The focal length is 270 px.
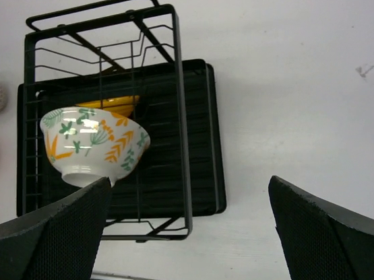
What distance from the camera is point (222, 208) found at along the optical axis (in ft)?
1.65

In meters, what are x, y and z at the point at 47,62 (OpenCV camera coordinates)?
(-0.358, -0.198, 0.683)

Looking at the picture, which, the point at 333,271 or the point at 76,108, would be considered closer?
the point at 333,271

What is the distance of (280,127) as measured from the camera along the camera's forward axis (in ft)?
1.73

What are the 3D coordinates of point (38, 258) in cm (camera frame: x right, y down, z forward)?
(-4.3, 3.5, 7.7)

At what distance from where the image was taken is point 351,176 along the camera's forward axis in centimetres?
48.7

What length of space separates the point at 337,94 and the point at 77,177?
488 millimetres

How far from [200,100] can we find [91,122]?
321 mm

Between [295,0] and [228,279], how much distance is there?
591 millimetres

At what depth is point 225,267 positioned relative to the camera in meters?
0.52

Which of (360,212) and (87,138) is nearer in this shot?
(87,138)

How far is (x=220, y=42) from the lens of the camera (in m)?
0.58

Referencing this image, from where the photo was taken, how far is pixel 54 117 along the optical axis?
0.871ft

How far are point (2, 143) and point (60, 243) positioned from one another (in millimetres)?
735

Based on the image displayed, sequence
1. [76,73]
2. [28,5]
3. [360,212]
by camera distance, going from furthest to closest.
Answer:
[28,5] → [76,73] → [360,212]

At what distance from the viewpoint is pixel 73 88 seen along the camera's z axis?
2.008ft

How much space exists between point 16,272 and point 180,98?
0.793ft

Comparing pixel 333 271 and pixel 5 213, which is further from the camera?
pixel 5 213

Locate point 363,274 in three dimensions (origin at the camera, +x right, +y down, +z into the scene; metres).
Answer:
(0.045, 0.034, 0.066)

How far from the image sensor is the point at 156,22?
24.51 inches

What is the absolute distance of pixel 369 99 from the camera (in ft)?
1.63

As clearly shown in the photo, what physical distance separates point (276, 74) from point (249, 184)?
0.766 feet

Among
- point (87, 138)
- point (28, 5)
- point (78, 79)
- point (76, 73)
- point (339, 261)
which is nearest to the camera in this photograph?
point (339, 261)
